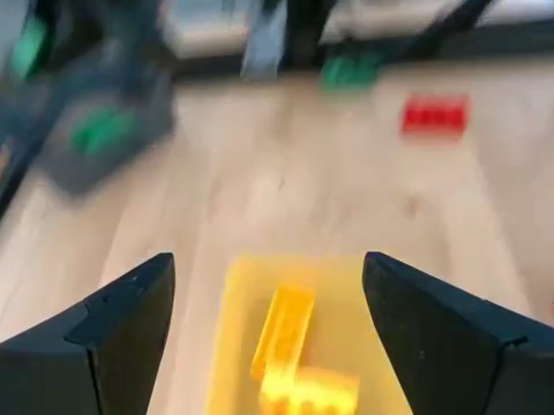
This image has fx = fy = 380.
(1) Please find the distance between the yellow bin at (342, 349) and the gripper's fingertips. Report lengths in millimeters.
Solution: My estimate: 217 millimeters.
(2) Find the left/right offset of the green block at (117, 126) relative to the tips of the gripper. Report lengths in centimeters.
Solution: 14.2 centimeters to the left, more or less.
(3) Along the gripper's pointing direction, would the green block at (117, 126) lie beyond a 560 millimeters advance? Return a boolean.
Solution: False
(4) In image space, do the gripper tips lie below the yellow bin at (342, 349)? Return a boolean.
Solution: False.
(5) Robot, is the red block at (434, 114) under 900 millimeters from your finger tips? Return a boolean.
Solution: True
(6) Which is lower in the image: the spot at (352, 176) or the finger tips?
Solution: The finger tips are lower in the image.
